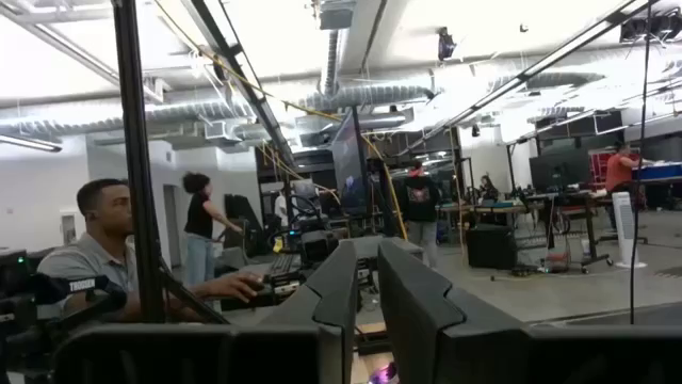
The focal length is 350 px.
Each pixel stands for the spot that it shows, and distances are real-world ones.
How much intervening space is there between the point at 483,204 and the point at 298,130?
2.778 m

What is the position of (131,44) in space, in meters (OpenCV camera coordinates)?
(-0.400, -0.285, 0.655)

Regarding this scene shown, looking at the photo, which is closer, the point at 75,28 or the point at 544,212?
the point at 75,28

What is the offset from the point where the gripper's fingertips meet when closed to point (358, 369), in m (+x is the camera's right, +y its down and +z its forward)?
(0.023, 0.323, 0.563)

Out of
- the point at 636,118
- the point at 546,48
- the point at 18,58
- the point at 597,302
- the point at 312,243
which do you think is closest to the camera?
the point at 312,243

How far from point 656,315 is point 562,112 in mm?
3305

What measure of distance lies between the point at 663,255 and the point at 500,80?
268.0 centimetres

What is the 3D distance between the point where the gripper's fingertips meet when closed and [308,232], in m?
0.607

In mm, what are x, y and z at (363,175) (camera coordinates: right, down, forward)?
(83, -67, 1278)

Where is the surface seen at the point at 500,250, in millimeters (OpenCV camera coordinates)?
(1877, 664, 4081)

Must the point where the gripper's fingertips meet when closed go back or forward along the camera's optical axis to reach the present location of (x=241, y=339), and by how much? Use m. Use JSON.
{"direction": "back", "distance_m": 0.074}

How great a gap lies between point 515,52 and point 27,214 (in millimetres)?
5983

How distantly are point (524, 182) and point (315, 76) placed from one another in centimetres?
326.4

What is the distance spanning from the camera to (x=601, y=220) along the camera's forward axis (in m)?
4.752

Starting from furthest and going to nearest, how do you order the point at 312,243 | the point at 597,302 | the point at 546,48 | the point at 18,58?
the point at 546,48 > the point at 18,58 > the point at 597,302 > the point at 312,243

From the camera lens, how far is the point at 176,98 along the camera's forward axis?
391.2 cm

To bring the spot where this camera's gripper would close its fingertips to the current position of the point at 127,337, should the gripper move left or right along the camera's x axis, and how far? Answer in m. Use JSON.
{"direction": "left", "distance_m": 0.032}

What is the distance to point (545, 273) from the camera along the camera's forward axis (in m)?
3.630

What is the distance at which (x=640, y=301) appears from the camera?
2726 mm

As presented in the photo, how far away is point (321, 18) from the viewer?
9.165 ft

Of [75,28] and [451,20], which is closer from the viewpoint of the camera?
[75,28]

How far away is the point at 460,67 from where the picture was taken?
167.82 inches

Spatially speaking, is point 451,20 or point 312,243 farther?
point 451,20

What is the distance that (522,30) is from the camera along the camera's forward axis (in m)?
3.725

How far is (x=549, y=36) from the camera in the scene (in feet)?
12.741

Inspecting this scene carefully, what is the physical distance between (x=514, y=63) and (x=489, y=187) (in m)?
1.683

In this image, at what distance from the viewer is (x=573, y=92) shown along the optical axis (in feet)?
15.792
